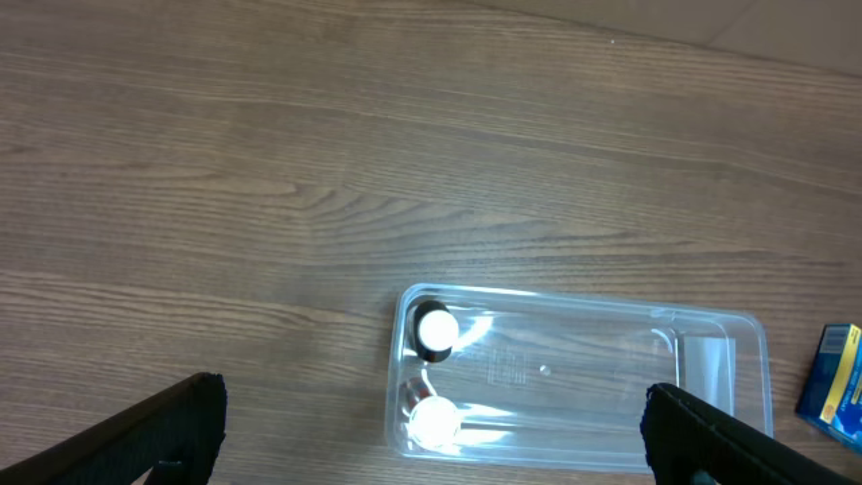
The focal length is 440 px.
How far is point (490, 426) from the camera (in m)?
0.426
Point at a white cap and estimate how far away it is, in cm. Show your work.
Location: (438, 324)
Edges: (418, 330), (458, 330)
Apparent span = 458 - 418 = 40 px
Real span ~ 3.0 cm
Depth = focal length * real span / apparent span = 440 * 3.0 / 40 = 33.0 cm
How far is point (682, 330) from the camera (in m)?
0.473
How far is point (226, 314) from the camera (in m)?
0.416
